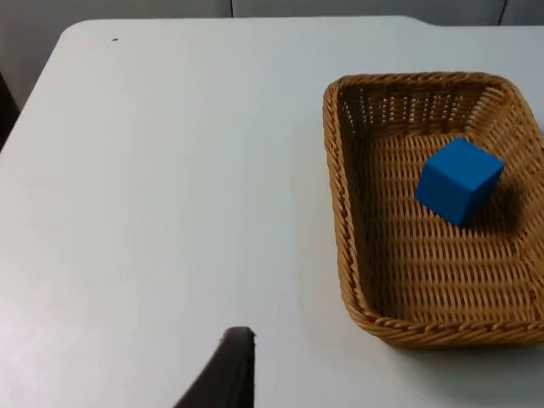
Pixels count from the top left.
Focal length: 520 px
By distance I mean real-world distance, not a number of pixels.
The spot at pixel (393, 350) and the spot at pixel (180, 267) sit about 7.9 inches from each other.
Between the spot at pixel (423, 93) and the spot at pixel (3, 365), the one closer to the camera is the spot at pixel (3, 365).
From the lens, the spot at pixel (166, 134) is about 23.6 inches away.
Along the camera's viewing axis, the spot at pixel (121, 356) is 16.7 inches out.
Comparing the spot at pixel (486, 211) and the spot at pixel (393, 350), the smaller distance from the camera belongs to the spot at pixel (393, 350).
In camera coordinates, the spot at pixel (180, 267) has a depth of 18.9 inches.
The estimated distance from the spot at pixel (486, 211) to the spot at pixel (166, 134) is 13.9 inches.
